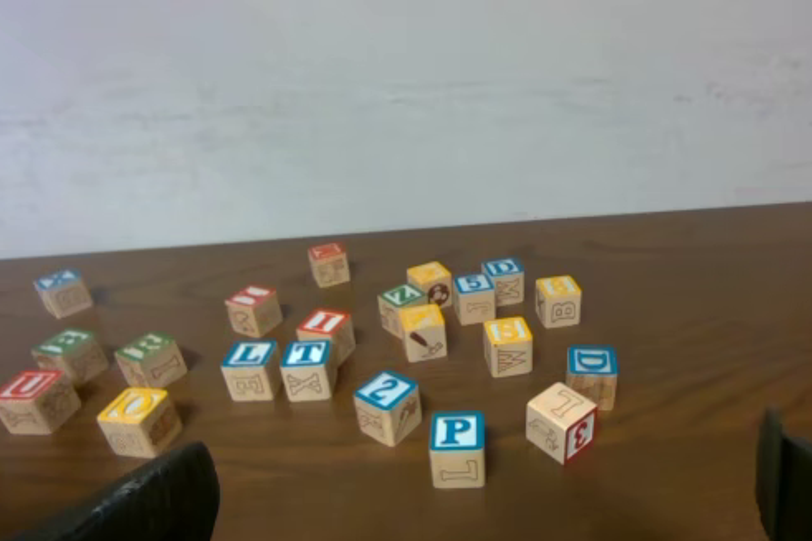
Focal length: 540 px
Going to the yellow-faced cube at (x=141, y=424) and then back again, does the gripper move leftward first, in the camera's view?

yes

If an object at the centre and the red-faced cube at (x=33, y=402) were listed from right to left, would the red-faced cube at (x=33, y=402) be listed after or before the centre object?

after

Dragging the red-faced cube at (x=33, y=402) to the right in the image: away from the centre or toward the centre?

toward the centre

If the gripper moved a little to the left in this view, would it get closer to the yellow-faced cube at (x=141, y=424)?

yes

